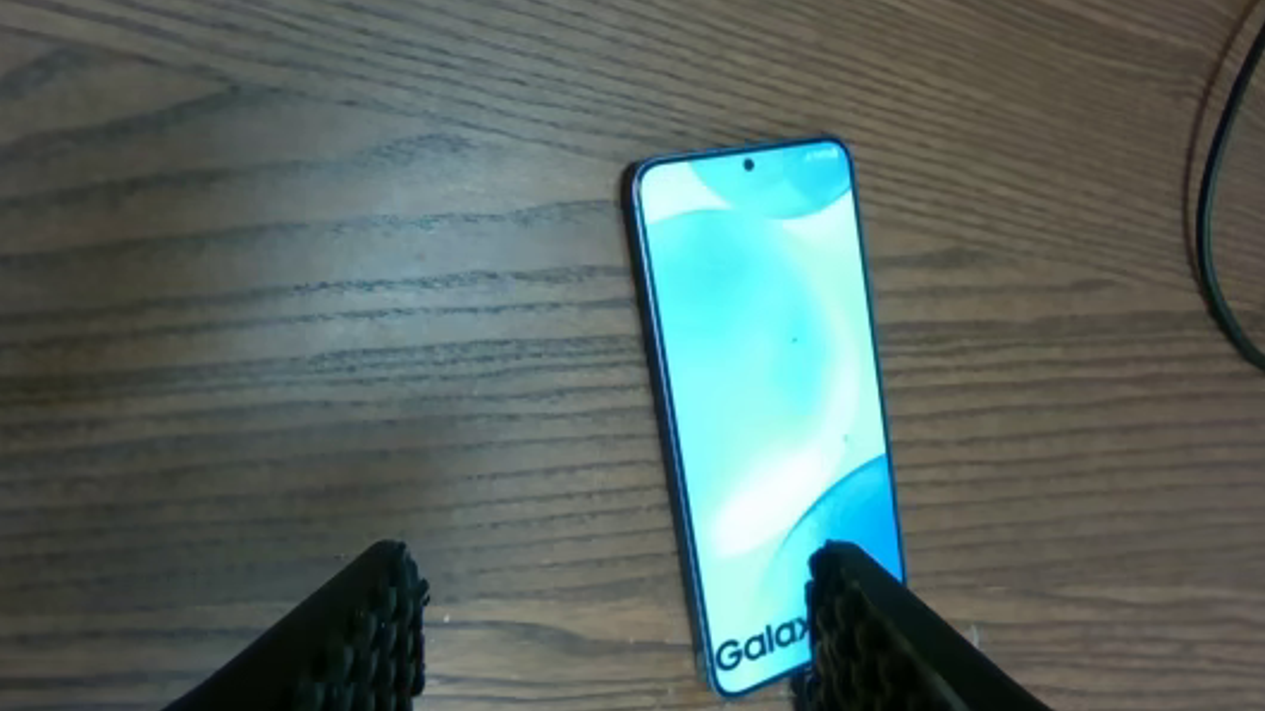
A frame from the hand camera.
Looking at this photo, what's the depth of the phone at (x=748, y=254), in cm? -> 22.5
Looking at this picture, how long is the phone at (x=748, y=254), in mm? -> 157
